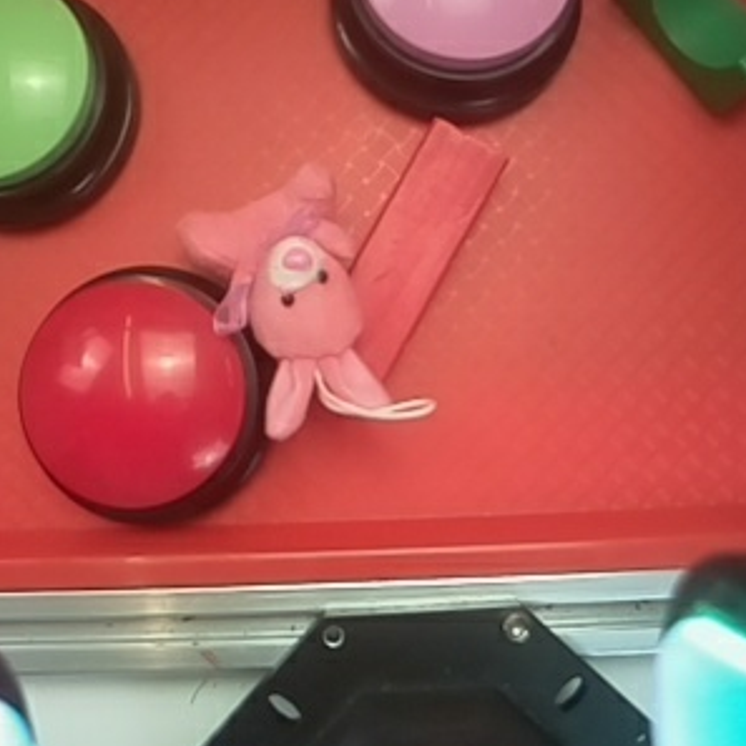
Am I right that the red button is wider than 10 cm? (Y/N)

N

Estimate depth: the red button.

Its depth is about 25.0 cm.

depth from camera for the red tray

That's 28.8 cm.

